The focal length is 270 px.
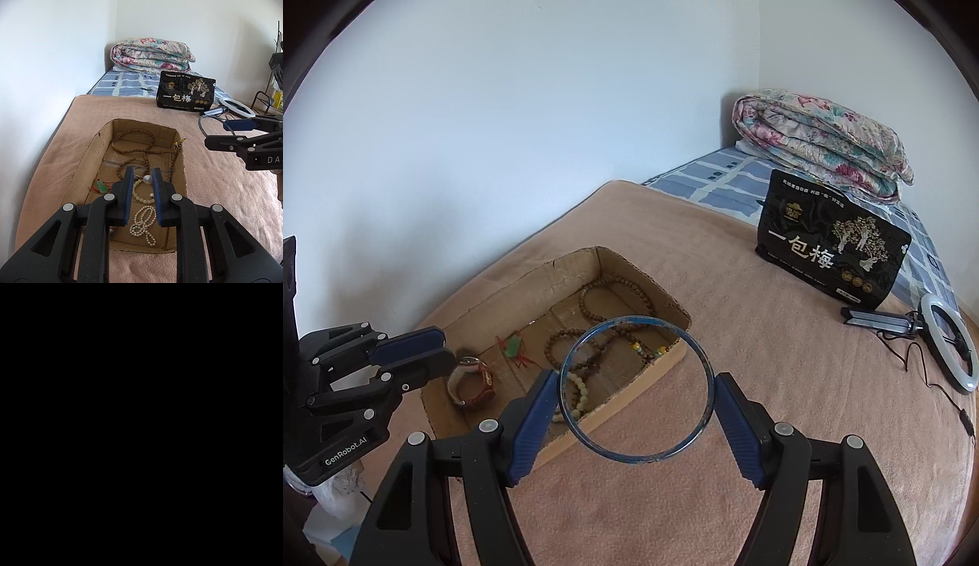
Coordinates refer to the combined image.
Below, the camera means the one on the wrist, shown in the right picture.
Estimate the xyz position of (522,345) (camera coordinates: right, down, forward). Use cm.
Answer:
(-13.2, 5.1, 29.8)

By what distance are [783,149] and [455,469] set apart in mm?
1115

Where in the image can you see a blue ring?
(702,357)

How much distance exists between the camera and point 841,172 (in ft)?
2.17

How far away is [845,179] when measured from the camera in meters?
0.67

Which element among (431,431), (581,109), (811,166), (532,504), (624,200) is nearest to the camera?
(532,504)

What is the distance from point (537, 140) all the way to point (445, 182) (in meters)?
0.17

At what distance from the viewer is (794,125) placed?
67.3 cm

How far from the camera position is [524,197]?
42.2 centimetres

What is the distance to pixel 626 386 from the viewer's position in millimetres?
203

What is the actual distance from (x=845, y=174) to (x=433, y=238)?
3.886 feet

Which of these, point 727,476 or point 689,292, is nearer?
point 727,476

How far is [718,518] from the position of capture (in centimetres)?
16.9

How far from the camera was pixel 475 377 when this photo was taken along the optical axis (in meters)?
0.26

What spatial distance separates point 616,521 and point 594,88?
25.47 inches

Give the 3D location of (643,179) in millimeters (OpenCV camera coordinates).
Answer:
(27, -325, 656)

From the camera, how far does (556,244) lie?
0.44 m

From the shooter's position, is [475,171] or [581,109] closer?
[475,171]
